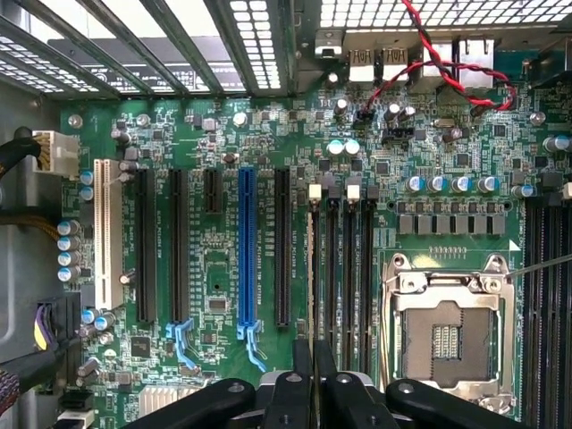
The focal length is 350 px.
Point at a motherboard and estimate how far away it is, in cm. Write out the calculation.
Location: (241, 227)
Edge pixels: (61, 261), (523, 249)
Apparent size = sqrt((523 - 61)**2 + (261 - 249)**2) = 462 px
Physical size ~ 27.1 cm
Depth = focal length * physical size / apparent size = 350 * 27.1 / 462 = 20.5 cm
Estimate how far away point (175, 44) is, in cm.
14.3
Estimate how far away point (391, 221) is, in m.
0.21
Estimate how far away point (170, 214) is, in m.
0.21
